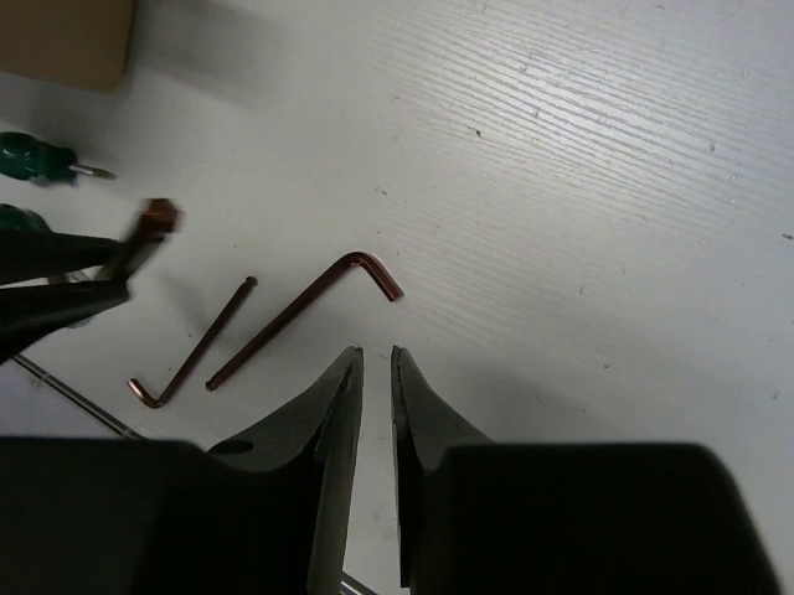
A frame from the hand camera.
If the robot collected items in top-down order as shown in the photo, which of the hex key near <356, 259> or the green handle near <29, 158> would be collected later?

the hex key

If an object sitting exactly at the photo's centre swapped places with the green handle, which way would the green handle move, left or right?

right

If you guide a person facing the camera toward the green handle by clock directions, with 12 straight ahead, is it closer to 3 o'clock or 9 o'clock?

3 o'clock

